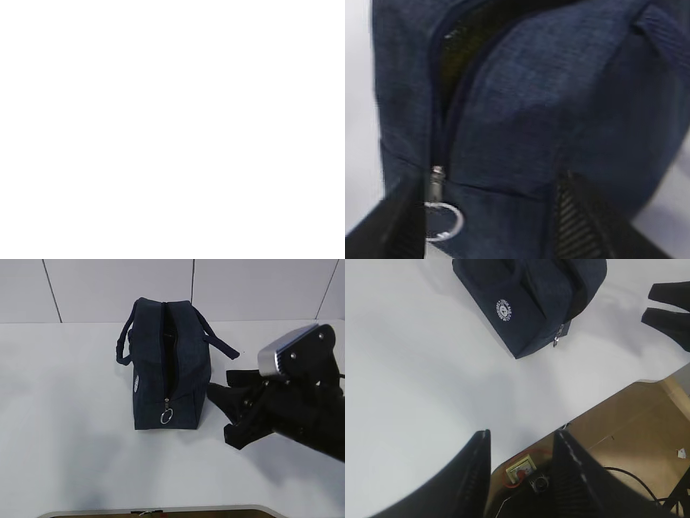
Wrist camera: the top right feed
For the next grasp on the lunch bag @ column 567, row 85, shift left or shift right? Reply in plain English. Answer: Measured against the claw, the lunch bag @ column 567, row 85 lies right.
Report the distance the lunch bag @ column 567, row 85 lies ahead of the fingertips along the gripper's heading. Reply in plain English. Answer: Along where the gripper points, the separation between its tips and the lunch bag @ column 567, row 85 is 7.2 cm.
